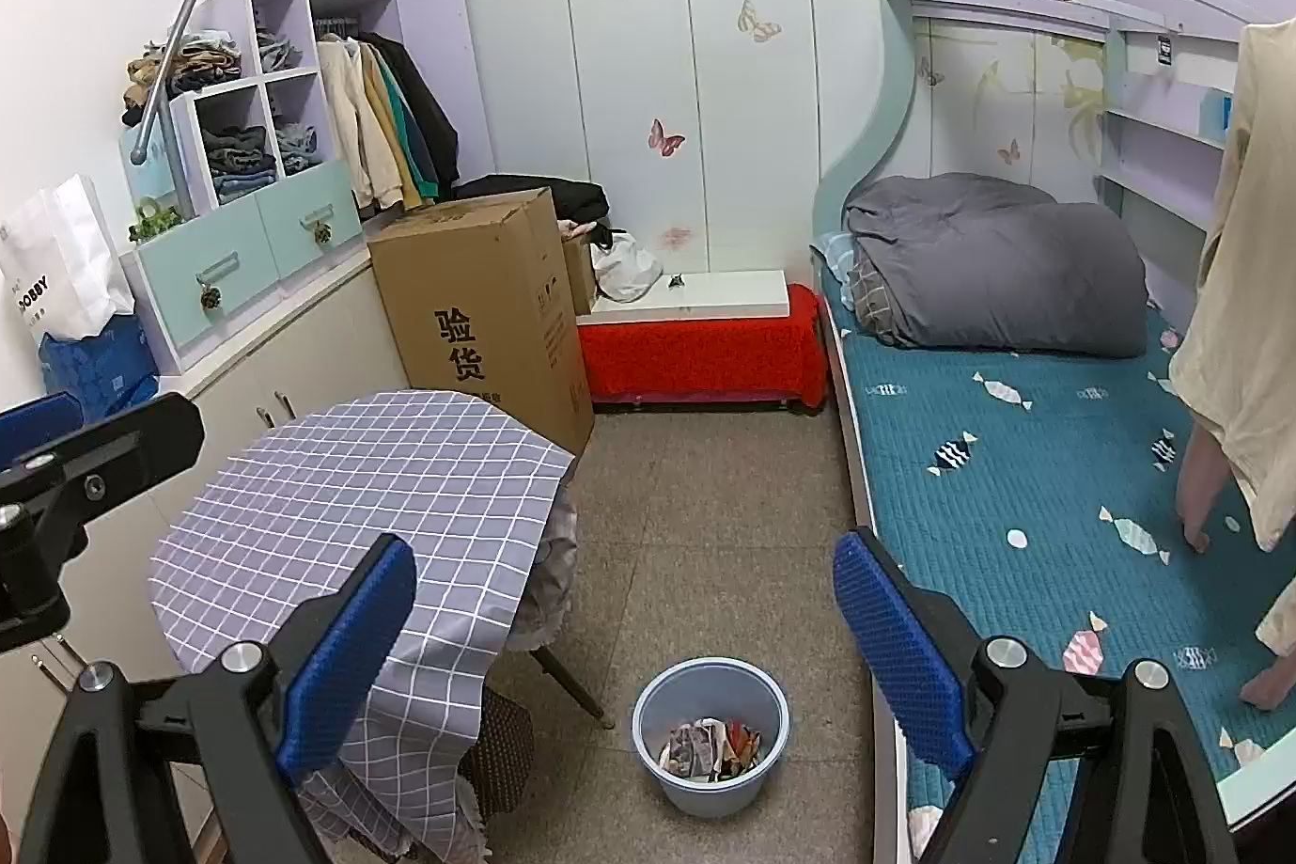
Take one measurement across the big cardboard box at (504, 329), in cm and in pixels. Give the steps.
True size ≈ 53.3 cm
Endpoints: (399, 349), (574, 317)
Apparent size = √((574 - 399)² + (349 - 317)²) = 178 px
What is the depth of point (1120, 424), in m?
0.94
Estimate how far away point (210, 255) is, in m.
1.05
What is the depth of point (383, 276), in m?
1.49
